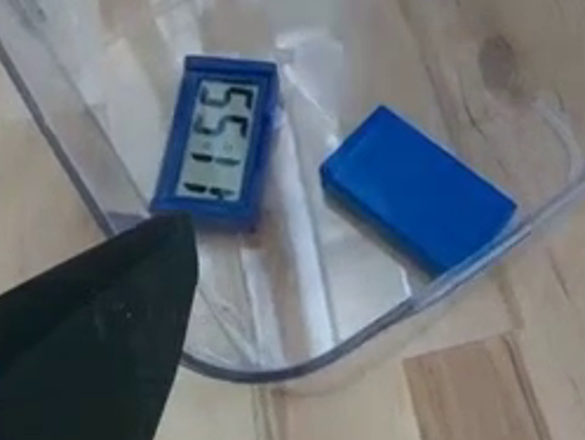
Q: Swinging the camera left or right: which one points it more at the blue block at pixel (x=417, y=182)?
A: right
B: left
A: A
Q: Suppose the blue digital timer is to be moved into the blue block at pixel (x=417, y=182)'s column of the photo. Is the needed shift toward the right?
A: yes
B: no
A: A
